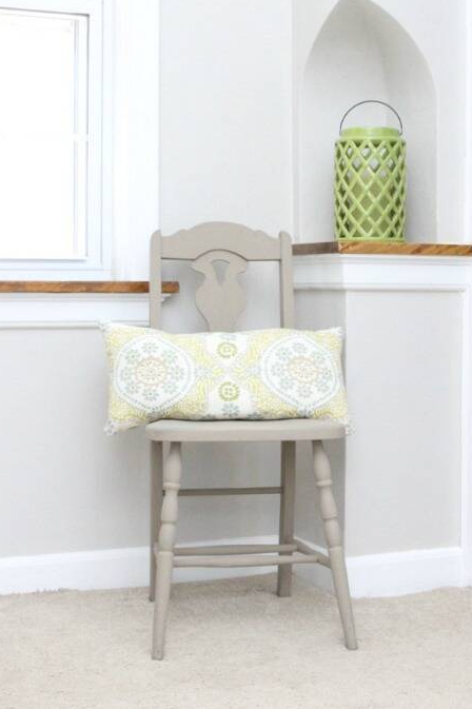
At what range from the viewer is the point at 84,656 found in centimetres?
253

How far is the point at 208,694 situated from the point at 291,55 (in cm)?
192

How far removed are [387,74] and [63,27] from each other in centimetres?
99

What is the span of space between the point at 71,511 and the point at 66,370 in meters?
0.39

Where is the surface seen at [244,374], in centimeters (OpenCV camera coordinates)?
(2, 5, 272)

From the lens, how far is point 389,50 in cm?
331

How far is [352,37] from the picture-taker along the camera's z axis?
3337 mm

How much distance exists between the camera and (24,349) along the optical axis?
3047 millimetres

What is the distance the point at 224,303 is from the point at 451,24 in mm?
1042

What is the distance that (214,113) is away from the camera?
128 inches

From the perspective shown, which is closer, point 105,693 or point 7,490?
point 105,693

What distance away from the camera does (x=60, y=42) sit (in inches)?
125

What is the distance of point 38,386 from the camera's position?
10.1 ft

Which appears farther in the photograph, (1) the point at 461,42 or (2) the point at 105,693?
(1) the point at 461,42

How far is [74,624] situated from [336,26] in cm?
185

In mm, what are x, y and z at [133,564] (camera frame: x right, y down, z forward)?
(-291, 595, 3173)

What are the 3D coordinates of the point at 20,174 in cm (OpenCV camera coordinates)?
(-61, -51, 314)

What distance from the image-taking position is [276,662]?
2.51 m

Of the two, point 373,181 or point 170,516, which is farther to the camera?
point 373,181

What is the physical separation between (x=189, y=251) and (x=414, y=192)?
29.8 inches

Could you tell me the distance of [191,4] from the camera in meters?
3.20
